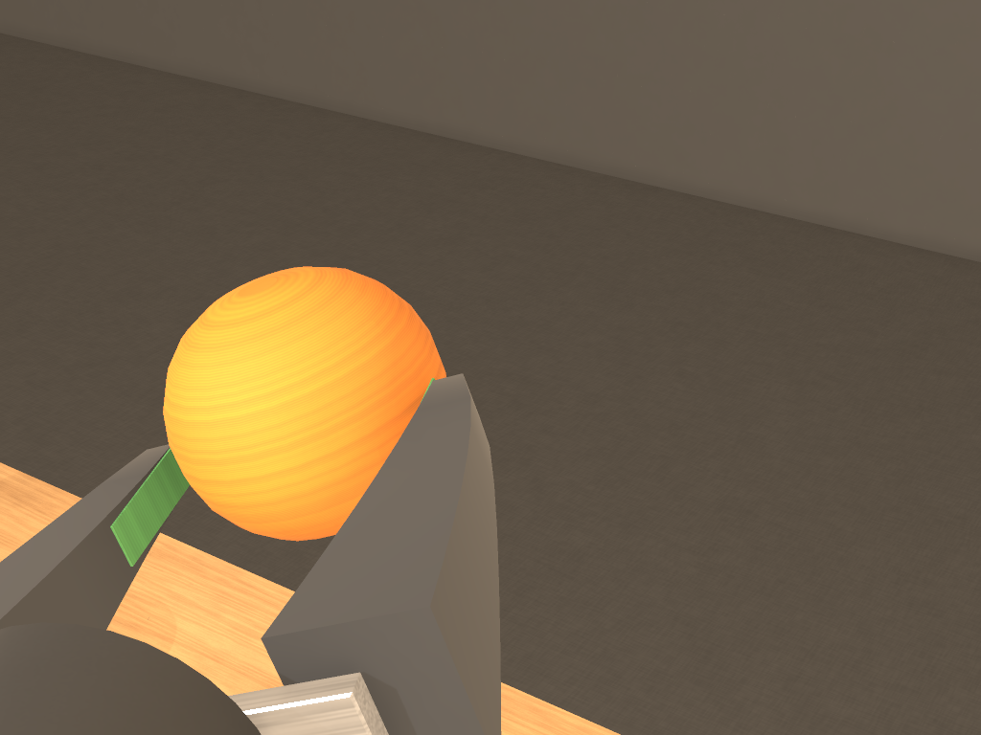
Operator: please estimate depth for pixel (x=288, y=280)
Robot: 0.34 m.
Operator: Which lies at the greater depth: pixel (x=370, y=267) or pixel (x=581, y=76)?
Robot: Pixel (x=581, y=76).
Operator: Find which of pixel (x=350, y=227) and pixel (x=216, y=402) lies farther from the camera.
Robot: Pixel (x=350, y=227).
Operator: Compute the norm of the vector from pixel (x=216, y=402) to pixel (x=288, y=280).
Robot: 0.04 m.
Operator: Camera-to-pixel (x=444, y=353) range?
Robot: 3.00 m.
Operator: What's the camera's distance to pixel (x=822, y=654)?
Robot: 2.11 m.
Operator: What's the as-the-crow-flies distance from pixel (x=444, y=353) to pixel (x=370, y=267)?
Robot: 0.51 m.
